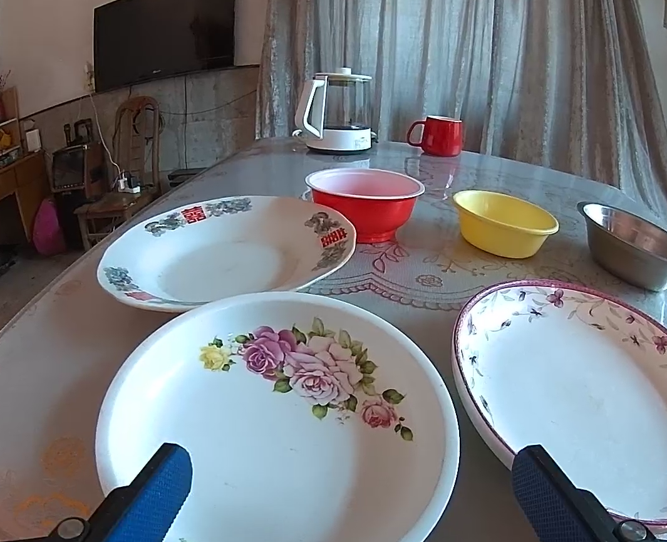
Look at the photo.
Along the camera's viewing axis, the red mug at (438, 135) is 0.78 metres out.
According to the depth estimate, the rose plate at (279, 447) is 0.15 metres from the camera.
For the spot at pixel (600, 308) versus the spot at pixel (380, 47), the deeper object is the spot at pixel (380, 47).
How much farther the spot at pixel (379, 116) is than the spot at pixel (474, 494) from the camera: 1.70 metres.
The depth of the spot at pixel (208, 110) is 2.01 metres.
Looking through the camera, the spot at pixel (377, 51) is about 1.70 metres away.
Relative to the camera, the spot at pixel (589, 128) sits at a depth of 1.51 metres.
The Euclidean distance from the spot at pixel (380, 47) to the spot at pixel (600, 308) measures 1.84 metres.
